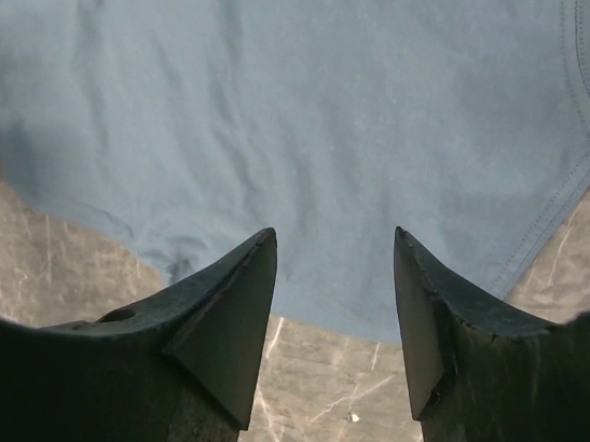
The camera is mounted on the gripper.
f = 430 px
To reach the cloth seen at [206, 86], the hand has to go left.
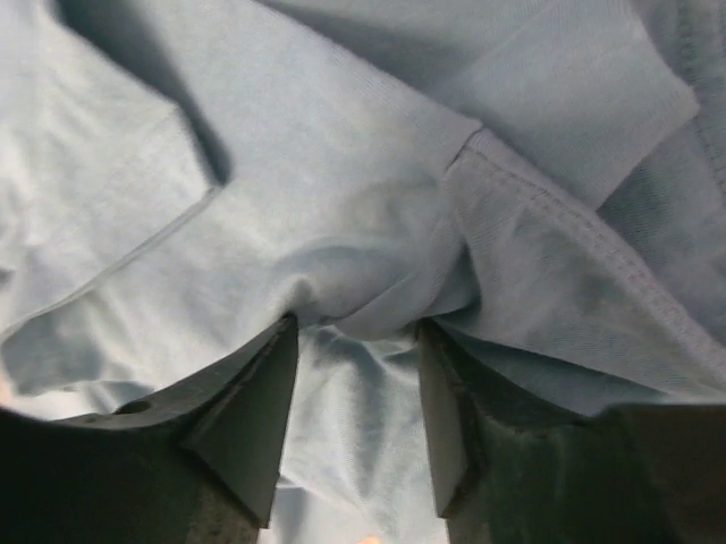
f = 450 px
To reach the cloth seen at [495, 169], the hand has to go right.
